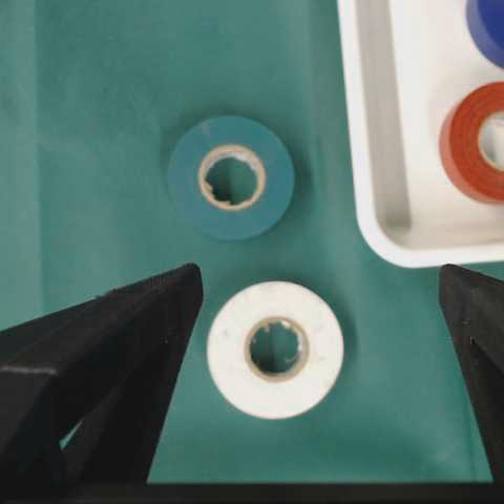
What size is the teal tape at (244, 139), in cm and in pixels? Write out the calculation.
Physical span: about 7.0 cm
Edges: (187, 133), (276, 222)
Span in pixels = sqrt((276 - 187)^2 + (222 - 133)^2) = 126 px
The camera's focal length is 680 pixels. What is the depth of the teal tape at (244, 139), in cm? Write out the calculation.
Distance = focal length * physical span / span in pixels = 680 * 7.0 / 126 = 37.8 cm
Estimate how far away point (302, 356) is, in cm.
38.4
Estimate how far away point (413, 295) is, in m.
0.41
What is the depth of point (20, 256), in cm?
37.1
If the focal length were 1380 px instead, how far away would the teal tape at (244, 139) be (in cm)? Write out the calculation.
Distance = focal length * physical span / span in pixels = 1380 * 7.0 / 126 = 76.7 cm
